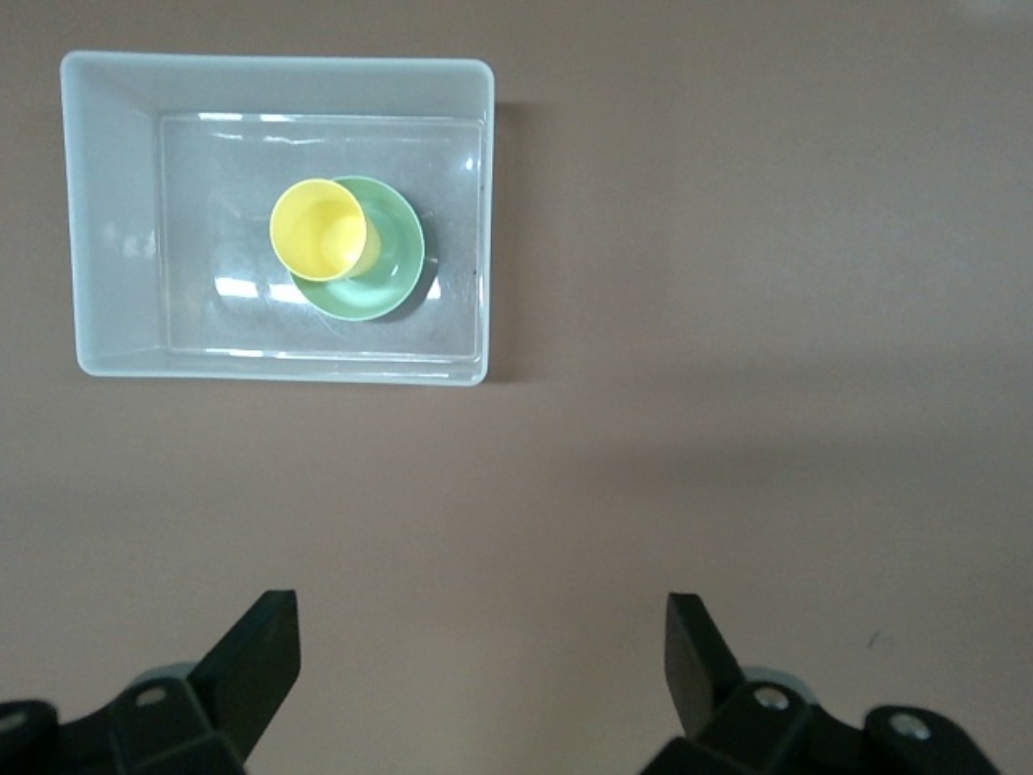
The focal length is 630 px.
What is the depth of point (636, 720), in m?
0.615
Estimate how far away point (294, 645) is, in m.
0.151
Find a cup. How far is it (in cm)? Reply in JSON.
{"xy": [325, 238], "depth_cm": 51.9}
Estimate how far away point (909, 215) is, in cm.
56.6
